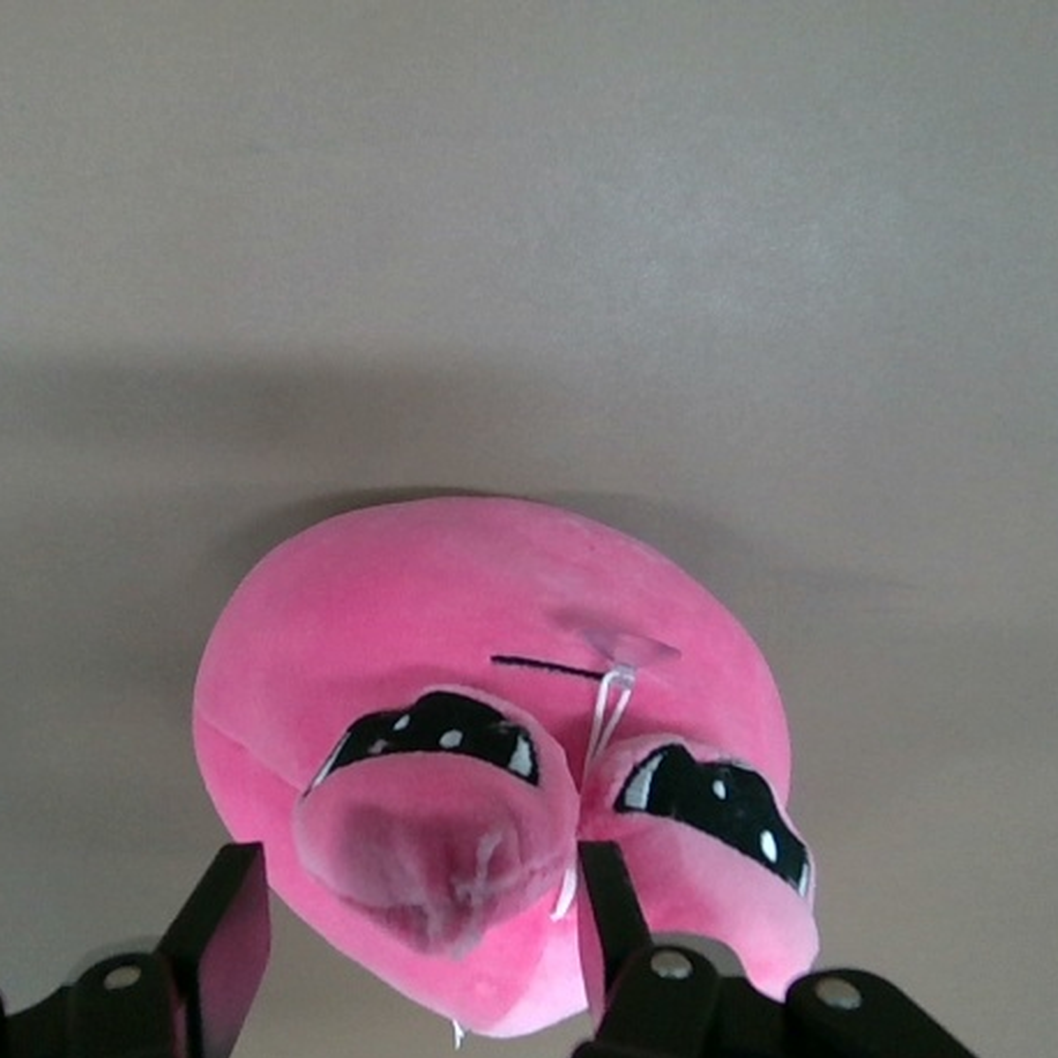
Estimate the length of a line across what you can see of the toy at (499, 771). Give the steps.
Real span ≈ 14.9 cm
Endpoints: (457, 496), (538, 1026)
Span in the image = √((538 - 457)² + (1026 - 496)²) = 536 px
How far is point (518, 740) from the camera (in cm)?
18.2
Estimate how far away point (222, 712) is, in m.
0.25
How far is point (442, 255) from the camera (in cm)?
30.9
